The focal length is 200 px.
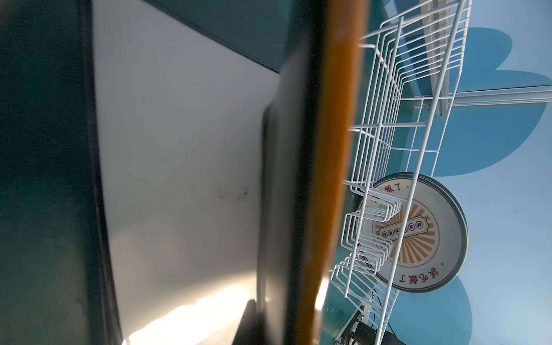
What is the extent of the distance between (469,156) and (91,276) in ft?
3.31

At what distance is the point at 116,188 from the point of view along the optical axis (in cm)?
10.3

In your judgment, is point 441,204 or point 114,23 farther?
point 441,204

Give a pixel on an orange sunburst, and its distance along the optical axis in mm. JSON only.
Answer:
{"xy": [419, 236], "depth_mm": 352}

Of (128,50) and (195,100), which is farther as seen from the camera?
(195,100)

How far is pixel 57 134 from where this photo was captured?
88mm

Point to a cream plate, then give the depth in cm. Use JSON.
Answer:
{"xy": [442, 239], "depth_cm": 32.2}

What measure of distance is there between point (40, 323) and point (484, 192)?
1037 mm

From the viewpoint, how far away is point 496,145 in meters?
0.69

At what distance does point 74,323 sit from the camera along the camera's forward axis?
0.10m

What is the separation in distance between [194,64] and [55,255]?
0.400 feet

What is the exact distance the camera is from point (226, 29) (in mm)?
146

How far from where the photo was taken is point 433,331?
76.0cm

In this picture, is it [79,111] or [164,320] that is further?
[164,320]

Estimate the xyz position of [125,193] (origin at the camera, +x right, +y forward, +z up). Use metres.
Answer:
(-0.084, 0.106, -0.011)

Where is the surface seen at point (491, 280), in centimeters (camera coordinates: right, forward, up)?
(74.5, 67.7, -34.7)

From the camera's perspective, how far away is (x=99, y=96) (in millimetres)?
96

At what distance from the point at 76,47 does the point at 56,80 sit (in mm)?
16

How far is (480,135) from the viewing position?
0.72 meters
